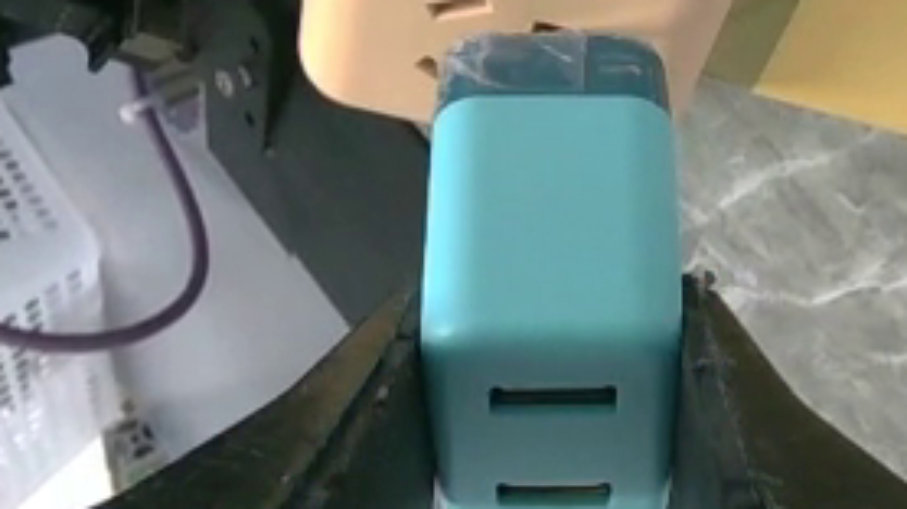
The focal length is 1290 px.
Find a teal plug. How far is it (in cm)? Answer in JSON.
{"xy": [553, 210], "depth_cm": 12.8}
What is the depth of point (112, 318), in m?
0.77
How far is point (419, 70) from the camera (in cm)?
16.7
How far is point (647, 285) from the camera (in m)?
0.12
